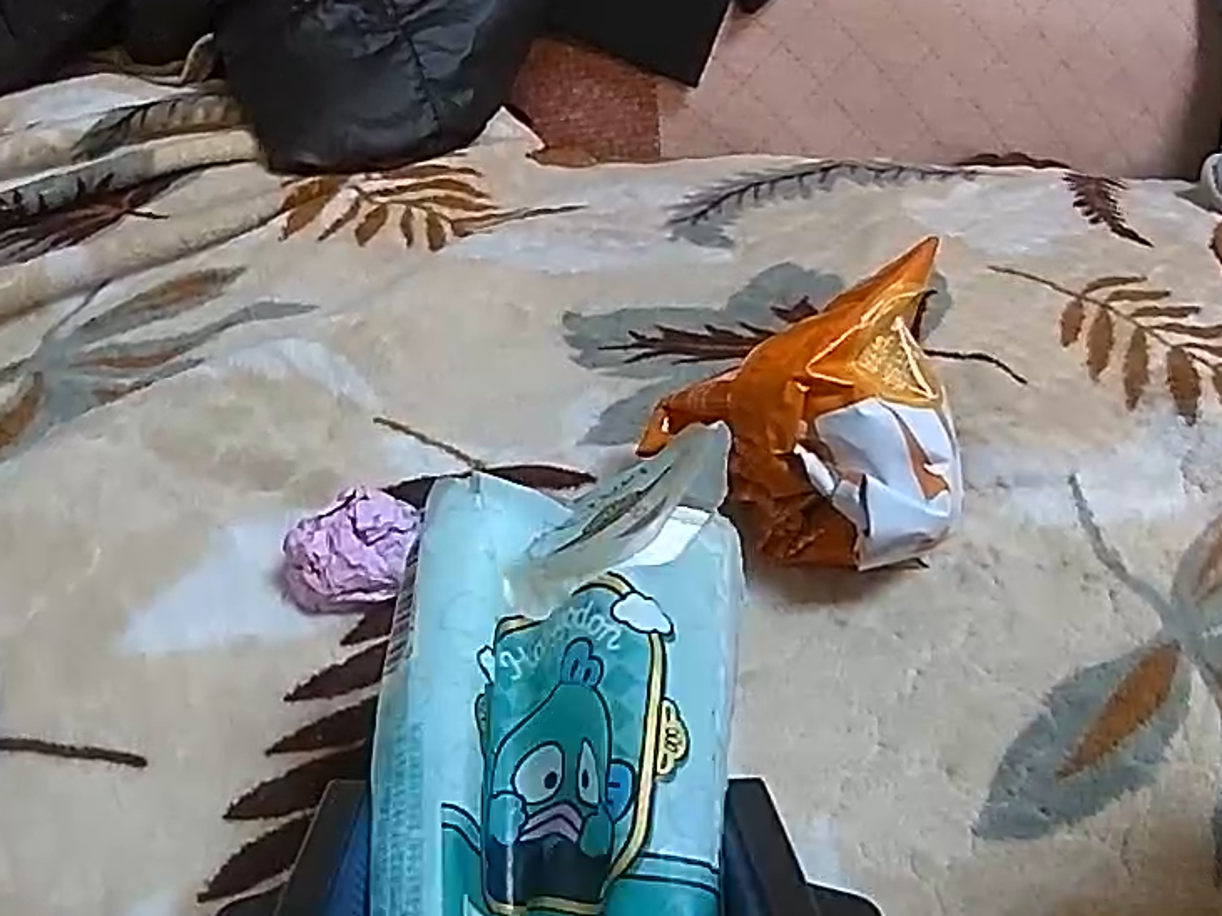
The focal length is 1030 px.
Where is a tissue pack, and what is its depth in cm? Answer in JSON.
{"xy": [562, 766], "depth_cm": 11.1}
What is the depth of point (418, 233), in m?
0.407
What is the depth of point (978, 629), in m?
0.230
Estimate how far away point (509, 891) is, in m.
0.105
